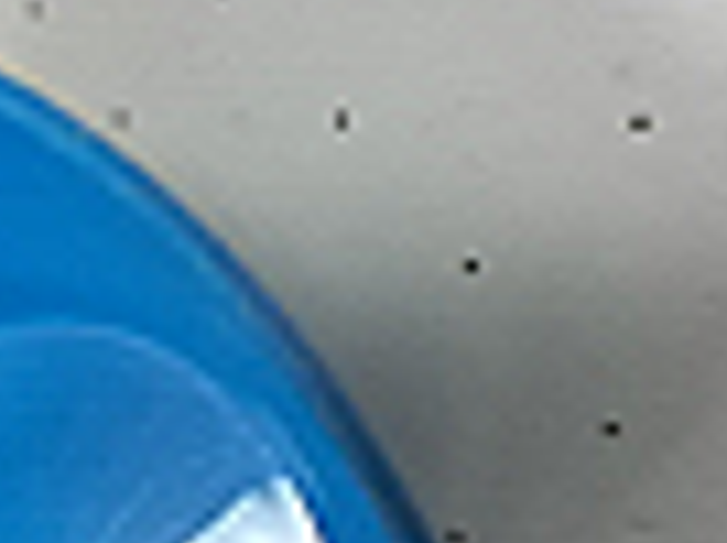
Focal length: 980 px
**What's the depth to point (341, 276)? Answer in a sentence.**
The scene depth at point (341, 276) is 129 mm.

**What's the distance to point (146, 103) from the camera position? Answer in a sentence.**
The camera is separated from point (146, 103) by 141 mm.

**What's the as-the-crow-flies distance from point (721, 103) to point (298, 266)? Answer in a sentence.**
distance from point (721, 103) to point (298, 266) is roughly 54 mm

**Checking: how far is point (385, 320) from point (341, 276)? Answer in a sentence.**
The distance from point (385, 320) to point (341, 276) is 8 mm.

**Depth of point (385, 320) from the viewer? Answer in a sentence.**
The distance between the lens and point (385, 320) is 127 mm.

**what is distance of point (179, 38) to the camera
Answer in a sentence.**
Measured from the camera, point (179, 38) is 138 mm away.

